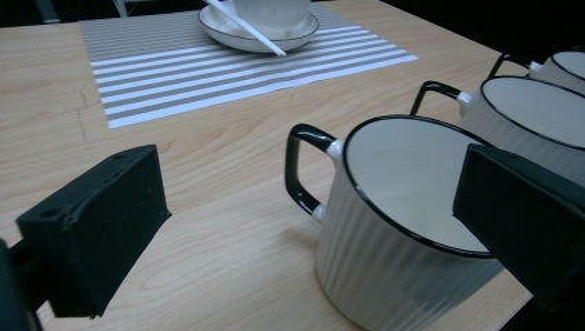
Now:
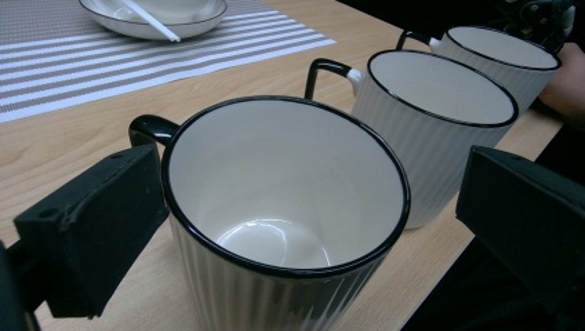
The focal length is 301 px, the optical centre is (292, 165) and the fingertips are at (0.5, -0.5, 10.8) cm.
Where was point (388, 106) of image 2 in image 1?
[504, 129]
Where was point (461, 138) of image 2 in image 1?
[577, 161]
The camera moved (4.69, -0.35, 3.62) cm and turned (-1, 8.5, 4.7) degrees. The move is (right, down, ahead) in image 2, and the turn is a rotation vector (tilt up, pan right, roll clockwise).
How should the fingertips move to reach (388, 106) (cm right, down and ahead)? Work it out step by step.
Match in image 1: (504, 129)
Lens distortion: small
Corrected for the turn = (504, 129) rotated by (1, -8.5, -4.7) degrees = (440, 113)
Disparity in x = 440 - 388 = 52 px
Pixels from centre = 440 - 292 = 148 px
Depth = (focal length * move right - pixels from centre * move ahead) / disparity = (301 * 4.69 - 148 * 3.62) / 52 = (1411.69 - 535.76) / 52 = 875.93 / 52 = 16.8 cm
Right of the camera = (x - centre x) * depth / focal length = (388 - 292) * 16.8 / 301 = 5.4 cm
Down from the camera = (y - centre y) * depth / focal length = (106 - 165) * 16.8 / 301 = -3.3 cm
From the fingertips = (right, down, depth) - fingertips = (5.4, -3.3, 16.8) - (0.5, -0.5, 10.8) = (4.9, -2.8, 6.0) cm
Would the fingertips close on that exact spot? no
